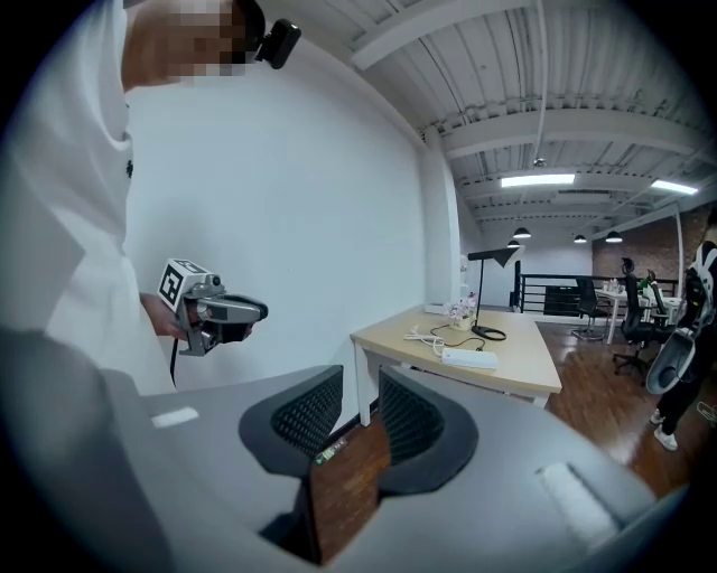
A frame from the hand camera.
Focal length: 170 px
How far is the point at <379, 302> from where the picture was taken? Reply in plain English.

Looks like 1177 mm.

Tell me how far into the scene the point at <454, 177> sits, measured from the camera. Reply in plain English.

Approximately 2956 mm.

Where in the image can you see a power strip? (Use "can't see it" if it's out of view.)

<468, 358>

